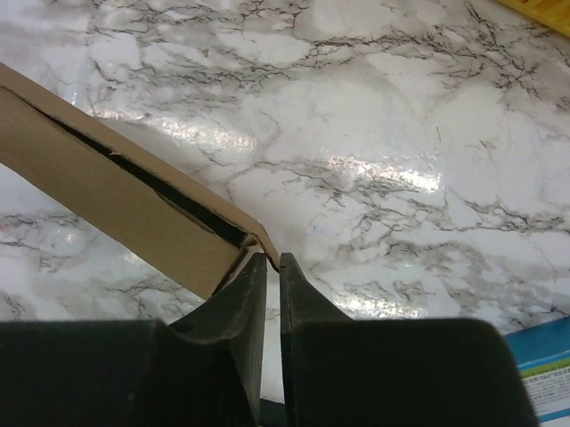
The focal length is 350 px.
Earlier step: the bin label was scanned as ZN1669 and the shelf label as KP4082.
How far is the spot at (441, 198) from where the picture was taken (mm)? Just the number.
288
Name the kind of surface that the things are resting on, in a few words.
White marble-patterned surface with grey veins
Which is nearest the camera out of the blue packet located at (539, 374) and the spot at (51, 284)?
blue packet located at (539, 374)
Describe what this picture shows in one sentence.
A dark two-fingered gripper is at the edge of a brown, cardboard-like object on a marbled surface, with part of a yellow item at the top right and part of a blue, white and green item at the lower right.
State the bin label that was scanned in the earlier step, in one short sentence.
The bin label was scanned as ZN1669.
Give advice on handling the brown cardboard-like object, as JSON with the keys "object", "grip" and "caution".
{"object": "brown cardboard-like object", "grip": "hold it by an edge with light, even pressure", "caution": "avoid squeezing hard, as it may bend or crush"}
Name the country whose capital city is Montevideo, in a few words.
Uruguay
